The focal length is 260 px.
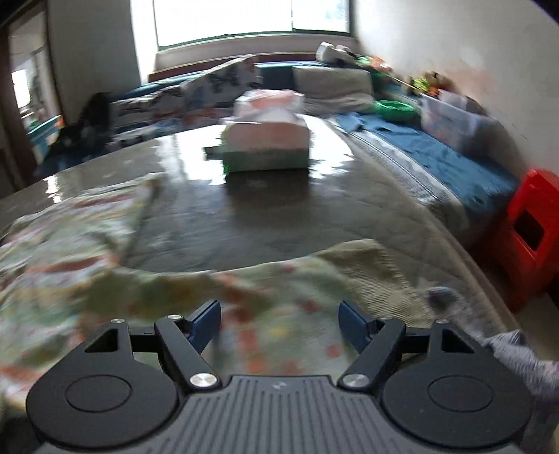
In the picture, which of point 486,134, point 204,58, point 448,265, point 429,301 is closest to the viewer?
point 429,301

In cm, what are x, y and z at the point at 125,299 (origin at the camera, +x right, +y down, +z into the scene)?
(-11.5, 4.3, 16.6)

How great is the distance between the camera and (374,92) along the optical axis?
5.621 ft

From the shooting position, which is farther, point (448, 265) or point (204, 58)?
point (204, 58)

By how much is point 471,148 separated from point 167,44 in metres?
2.727

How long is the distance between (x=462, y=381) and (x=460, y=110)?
4.902ft

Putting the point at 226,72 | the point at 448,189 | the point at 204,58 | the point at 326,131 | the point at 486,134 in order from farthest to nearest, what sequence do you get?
the point at 204,58 > the point at 226,72 > the point at 486,134 > the point at 448,189 > the point at 326,131

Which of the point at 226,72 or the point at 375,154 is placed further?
the point at 226,72

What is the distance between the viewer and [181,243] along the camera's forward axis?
0.746ft

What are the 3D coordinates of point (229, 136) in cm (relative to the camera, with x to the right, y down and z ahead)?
(-6.0, -12.6, 28.9)

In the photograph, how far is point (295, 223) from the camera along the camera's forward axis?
24.1 centimetres

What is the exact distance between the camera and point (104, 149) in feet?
4.547

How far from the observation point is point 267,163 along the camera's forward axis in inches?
12.12

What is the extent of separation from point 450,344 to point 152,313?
18.0 cm

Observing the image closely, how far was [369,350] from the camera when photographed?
69 mm

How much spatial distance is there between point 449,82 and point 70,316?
79.47 inches

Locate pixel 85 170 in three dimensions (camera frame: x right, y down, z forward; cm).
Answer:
(-40.4, -14.8, 41.3)

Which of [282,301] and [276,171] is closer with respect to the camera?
[282,301]

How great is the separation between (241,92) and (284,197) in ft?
5.389

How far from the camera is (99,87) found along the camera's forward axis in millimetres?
1398

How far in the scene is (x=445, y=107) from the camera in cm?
107.3

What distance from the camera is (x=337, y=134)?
1.374 feet

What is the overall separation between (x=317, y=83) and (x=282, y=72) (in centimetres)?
27.1
